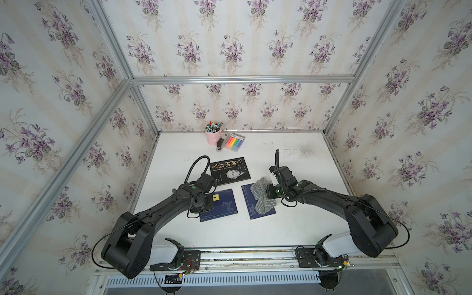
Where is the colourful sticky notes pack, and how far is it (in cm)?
(234, 142), 116.5 cm
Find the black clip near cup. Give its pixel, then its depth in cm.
(219, 148), 112.7 cm
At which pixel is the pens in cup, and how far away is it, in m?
(212, 127), 1.128 m
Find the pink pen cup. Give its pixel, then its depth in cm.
(212, 138), 112.7 cm
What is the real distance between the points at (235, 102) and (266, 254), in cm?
83.7
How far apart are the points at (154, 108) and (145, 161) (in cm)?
34.2
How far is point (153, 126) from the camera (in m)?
1.207
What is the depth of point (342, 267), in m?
0.711
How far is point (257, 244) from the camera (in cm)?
79.1
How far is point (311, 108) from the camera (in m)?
1.161
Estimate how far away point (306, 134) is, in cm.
125.3
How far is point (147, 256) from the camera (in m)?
0.444
